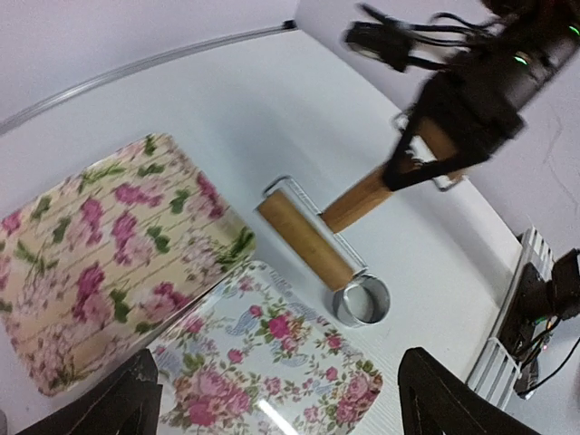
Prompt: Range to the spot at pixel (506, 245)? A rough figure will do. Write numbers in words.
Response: Nineteen inches.

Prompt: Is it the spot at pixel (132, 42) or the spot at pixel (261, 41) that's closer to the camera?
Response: The spot at pixel (132, 42).

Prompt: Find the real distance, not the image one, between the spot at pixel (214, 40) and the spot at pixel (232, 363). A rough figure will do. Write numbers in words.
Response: Twenty-three inches.

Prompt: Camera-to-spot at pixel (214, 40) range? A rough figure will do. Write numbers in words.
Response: Twenty-two inches.

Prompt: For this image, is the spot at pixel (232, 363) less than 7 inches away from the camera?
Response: No.

